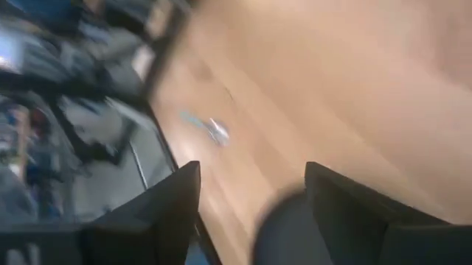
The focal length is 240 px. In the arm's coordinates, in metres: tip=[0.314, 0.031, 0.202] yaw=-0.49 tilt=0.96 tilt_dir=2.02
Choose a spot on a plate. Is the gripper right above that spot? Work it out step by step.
Plate: at (287, 225)
Spot straight below the gripper: (397, 170)
Gap right in the picture ≈ -0.137 m
Gap up in the picture ≈ -0.077 m
Picture right, in the arm's axes = (cos(yaw), sin(yaw)) = (cos(-0.49), sin(-0.49)) = (0.882, -0.471)
Picture up, in the arm's axes = (-sin(yaw), cos(yaw)) = (0.471, 0.882)
Move = gap right · picture right + gap up · picture up = -0.137 · (0.882, -0.471) + (-0.077) · (0.471, 0.882) = (-0.157, -0.003) m
Goal = tip + move = (0.314, 0.031) + (-0.157, -0.003) = (0.157, 0.028) m
Length of the move = √((-0.157)² + (-0.003)²) = 0.157 m
Lined up (within 0.02 m)? 0.157 ≥ 0.02, so no
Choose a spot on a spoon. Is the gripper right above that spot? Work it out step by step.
Spoon: at (214, 129)
Spot straight below the gripper: (397, 170)
Gap right in the picture ≈ -0.298 m
Gap up in the picture ≈ 0.077 m
Picture right, in the arm's axes = (cos(yaw), sin(yaw)) = (cos(-0.49), sin(-0.49)) = (0.882, -0.471)
Picture up, in the arm's axes = (-sin(yaw), cos(yaw)) = (0.471, 0.882)
Move = gap right · picture right + gap up · picture up = -0.298 · (0.882, -0.471) + 0.077 · (0.471, 0.882) = (-0.227, 0.208) m
Goal = tip + move = (0.314, 0.031) + (-0.227, 0.208) = (0.087, 0.239) m
Length of the move = √((-0.227)² + 0.208²) = 0.308 m
Lined up (within 0.02 m)? 0.308 ≥ 0.02, so no
